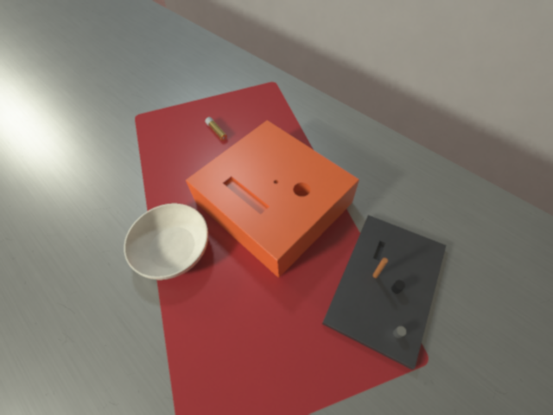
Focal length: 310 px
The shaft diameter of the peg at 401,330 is 0.008m.
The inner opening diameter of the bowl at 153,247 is 0.083m.
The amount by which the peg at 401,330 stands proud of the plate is 0.011m.
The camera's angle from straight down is 33 deg.
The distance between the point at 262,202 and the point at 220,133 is 0.150m.
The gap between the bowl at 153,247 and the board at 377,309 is 0.135m.
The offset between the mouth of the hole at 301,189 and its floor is 0.015m.
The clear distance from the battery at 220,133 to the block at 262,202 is 0.050m.
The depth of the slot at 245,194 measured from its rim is 0.005m.
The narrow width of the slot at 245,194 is 0.013m.
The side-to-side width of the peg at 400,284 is 0.009m.
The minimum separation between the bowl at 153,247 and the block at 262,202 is 0.012m.
